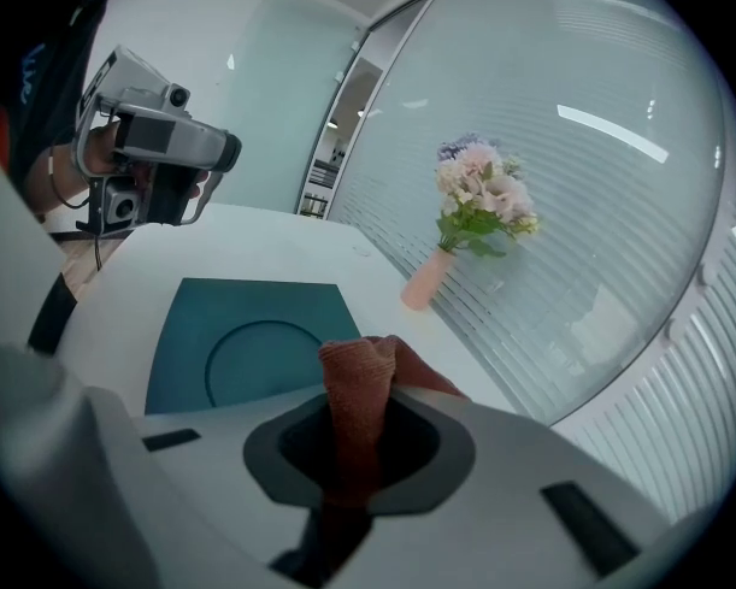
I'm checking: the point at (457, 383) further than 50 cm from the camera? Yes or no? No
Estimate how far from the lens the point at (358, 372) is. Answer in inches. 3.0
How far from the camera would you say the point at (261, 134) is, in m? 1.072
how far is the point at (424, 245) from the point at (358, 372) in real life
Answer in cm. 43.6
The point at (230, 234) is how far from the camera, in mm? 318
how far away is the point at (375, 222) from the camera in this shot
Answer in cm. 60.9
